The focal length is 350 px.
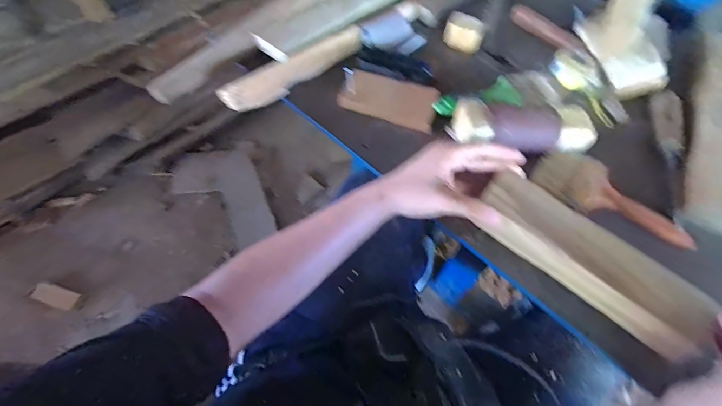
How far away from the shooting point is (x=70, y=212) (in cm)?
121.7

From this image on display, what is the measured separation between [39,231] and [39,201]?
0.379 feet

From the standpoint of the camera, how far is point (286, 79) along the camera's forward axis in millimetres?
515

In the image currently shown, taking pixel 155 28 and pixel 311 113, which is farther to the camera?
pixel 155 28

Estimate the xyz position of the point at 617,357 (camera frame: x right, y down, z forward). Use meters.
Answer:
(0.270, 0.163, 0.371)

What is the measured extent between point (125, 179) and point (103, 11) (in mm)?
579

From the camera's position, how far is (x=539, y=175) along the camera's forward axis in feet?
1.52

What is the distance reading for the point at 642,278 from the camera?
0.36m

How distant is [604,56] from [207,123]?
1.23m

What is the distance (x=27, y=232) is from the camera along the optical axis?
3.845ft

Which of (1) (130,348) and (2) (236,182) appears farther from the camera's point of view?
(2) (236,182)

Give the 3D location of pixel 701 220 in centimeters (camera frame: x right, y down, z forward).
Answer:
(41.8, 2.1, 43.3)

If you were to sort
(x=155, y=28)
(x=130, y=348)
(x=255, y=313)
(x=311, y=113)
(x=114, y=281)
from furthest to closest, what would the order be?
1. (x=155, y=28)
2. (x=114, y=281)
3. (x=311, y=113)
4. (x=255, y=313)
5. (x=130, y=348)

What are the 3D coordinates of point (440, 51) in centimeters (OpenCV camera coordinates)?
(14.6, -27.8, 64.7)

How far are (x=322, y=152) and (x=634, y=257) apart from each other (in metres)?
1.17

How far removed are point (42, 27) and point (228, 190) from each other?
76.2 centimetres

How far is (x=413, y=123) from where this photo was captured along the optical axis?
50.2cm

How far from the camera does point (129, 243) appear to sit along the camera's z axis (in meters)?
1.19

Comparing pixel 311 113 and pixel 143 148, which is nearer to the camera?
pixel 311 113

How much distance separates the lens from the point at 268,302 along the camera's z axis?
0.39 m

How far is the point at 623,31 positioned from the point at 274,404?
0.69 meters

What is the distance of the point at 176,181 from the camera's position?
1314 mm

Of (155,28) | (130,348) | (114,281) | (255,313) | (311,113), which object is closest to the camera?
(130,348)
